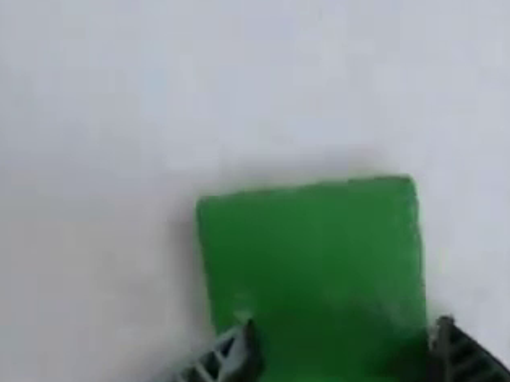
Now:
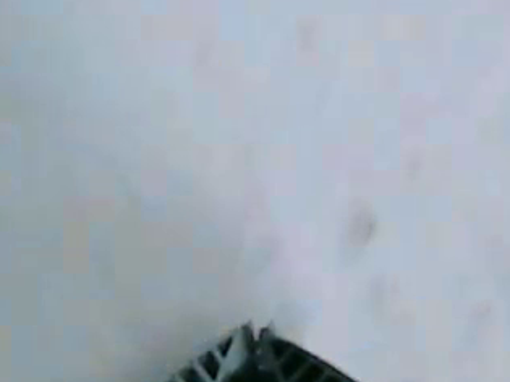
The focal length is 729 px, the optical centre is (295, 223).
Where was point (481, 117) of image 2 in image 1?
out of view
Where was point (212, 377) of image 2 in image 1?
on the gripper
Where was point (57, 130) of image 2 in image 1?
out of view
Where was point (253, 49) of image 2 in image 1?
out of view
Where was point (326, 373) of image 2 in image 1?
on the gripper
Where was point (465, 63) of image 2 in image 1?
out of view
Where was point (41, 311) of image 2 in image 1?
out of view
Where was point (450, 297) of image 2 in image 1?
out of view
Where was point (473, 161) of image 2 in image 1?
out of view
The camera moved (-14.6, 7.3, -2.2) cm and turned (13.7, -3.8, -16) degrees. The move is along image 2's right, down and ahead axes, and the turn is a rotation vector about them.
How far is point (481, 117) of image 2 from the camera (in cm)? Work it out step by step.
Same point in image 1: out of view, so can't triangulate
Depth by eye ≈ 14.2 cm
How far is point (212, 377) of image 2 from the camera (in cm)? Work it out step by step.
Same point in image 1: it moves with the camera, so can't triangulate
Depth by eye ≈ 11.5 cm
